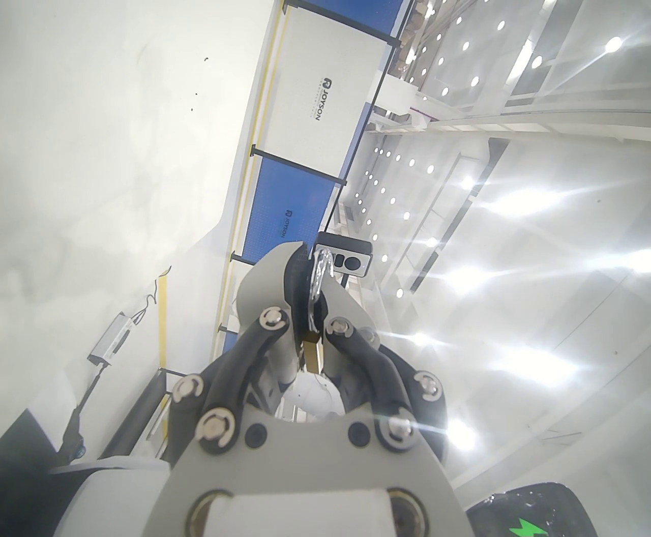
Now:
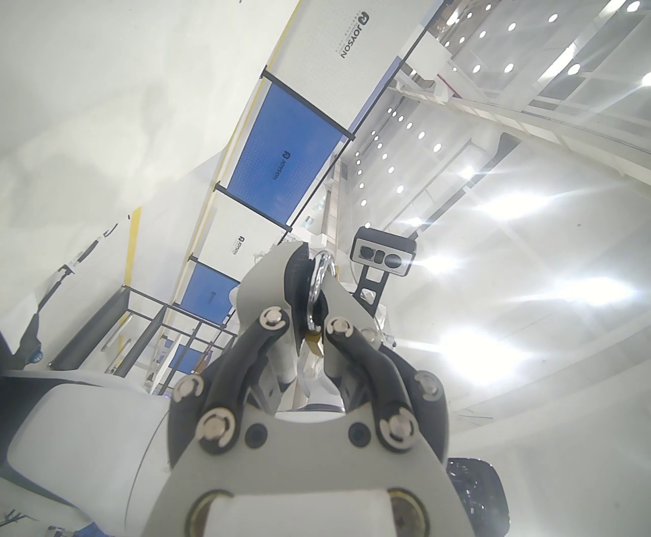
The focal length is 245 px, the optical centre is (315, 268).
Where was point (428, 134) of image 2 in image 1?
[418, 160]
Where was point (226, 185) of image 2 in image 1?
[240, 253]
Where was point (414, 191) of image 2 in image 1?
[421, 214]
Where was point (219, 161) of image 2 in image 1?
[231, 233]
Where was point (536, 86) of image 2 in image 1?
[507, 88]
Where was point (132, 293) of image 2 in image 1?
[168, 374]
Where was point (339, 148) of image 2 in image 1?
[335, 194]
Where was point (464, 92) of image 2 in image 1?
[439, 114]
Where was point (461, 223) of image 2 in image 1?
[476, 232]
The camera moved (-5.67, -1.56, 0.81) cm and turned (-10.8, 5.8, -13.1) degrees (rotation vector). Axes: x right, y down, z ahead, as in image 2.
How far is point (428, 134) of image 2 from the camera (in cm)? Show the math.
In image 1: (418, 160)
Lens distortion: small
Corrected for the turn = (418, 160) rotated by (10.8, -5.8, 13.1) degrees = (426, 132)
Shift in x = 426 − 428 = -2 px, too small to triangulate
Depth by eye ≈ 568.3 cm
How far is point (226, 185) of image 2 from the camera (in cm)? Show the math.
In image 1: (240, 253)
Lens distortion: small
Corrected for the turn = (240, 253) rotated by (10.8, -5.8, 13.1) degrees = (220, 183)
Shift in x = 220 − 226 = -6 px, too small to triangulate
Depth by eye ≈ 324.9 cm
